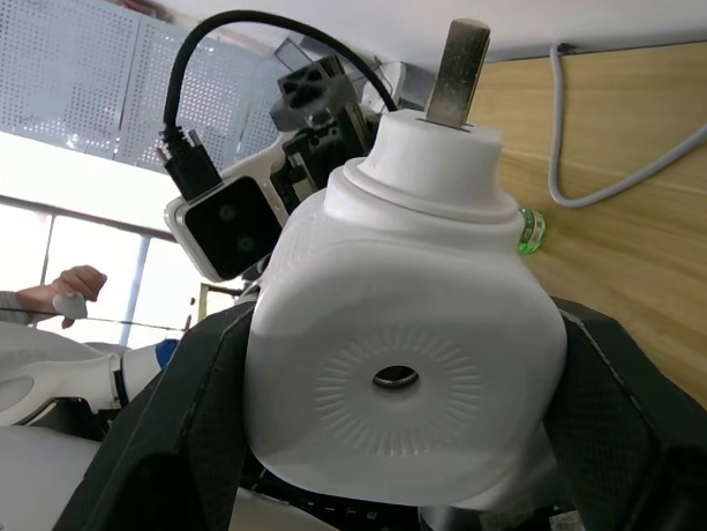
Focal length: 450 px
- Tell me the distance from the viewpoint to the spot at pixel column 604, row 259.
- 35.5 cm, roughly.
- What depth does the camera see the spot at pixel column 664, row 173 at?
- The camera is 32.2 cm from the spot at pixel column 664, row 173.
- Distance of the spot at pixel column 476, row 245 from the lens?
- The depth is 7.6 cm.
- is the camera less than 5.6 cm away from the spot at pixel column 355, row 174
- No
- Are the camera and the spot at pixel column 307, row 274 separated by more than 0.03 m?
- Yes
